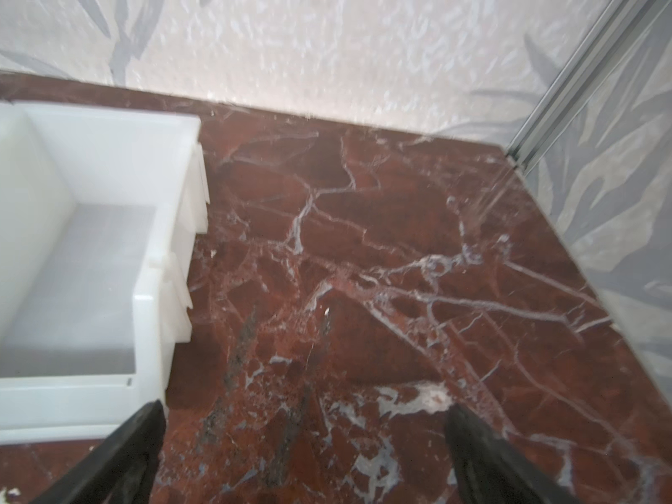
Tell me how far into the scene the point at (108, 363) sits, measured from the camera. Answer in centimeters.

15.5 centimeters

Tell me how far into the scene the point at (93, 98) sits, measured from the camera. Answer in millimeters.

319 millimeters

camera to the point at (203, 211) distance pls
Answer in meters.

0.210 meters

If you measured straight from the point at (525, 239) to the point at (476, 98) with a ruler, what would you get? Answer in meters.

0.223 meters

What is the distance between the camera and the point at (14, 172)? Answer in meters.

0.152 meters

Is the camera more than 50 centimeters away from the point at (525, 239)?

No

